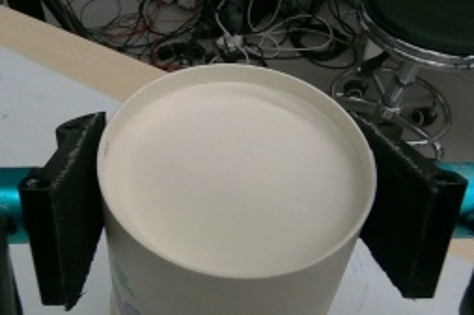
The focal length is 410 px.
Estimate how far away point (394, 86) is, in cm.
107.0
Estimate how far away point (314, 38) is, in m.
1.552
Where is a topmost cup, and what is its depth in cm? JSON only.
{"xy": [236, 155], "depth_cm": 9.2}
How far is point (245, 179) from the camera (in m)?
0.088
